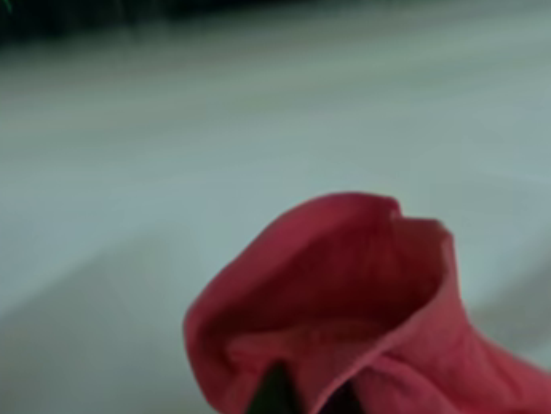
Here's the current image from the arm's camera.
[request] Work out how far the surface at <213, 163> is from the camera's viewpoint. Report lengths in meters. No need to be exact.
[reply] Depth: 0.31m.
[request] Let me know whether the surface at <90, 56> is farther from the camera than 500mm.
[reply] no
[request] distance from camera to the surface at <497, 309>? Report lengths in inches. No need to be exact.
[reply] 17in, roughly.
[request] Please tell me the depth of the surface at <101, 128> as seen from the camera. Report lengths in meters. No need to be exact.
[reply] It's roughly 0.29m from the lens.
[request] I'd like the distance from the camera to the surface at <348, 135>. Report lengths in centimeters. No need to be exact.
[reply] Close to 31cm.
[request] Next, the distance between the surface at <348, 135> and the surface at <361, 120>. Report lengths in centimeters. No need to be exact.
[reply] The distance is about 1cm.
